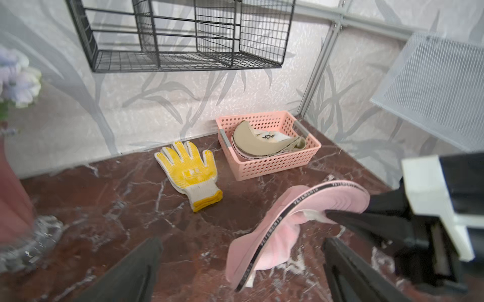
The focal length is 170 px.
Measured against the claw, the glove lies left.
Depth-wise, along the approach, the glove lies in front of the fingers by 0.333 meters.
